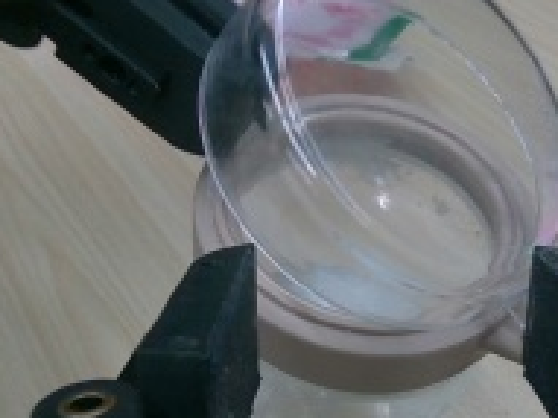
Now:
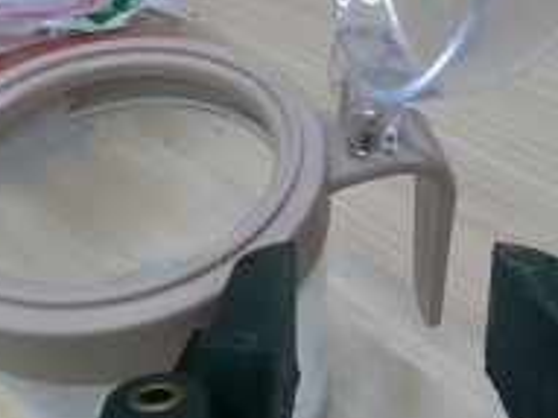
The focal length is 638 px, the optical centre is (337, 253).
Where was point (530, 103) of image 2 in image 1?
out of view
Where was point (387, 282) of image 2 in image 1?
out of view
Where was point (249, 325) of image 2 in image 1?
on the gripper
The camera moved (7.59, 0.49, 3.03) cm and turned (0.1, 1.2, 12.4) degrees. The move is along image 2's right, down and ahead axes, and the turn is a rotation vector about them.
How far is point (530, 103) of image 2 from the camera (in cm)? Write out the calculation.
Same point in image 1: out of view, so can't triangulate
Estimated depth: about 28.0 cm
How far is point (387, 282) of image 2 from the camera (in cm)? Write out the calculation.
Same point in image 1: out of view, so can't triangulate
Estimated depth: about 21.5 cm
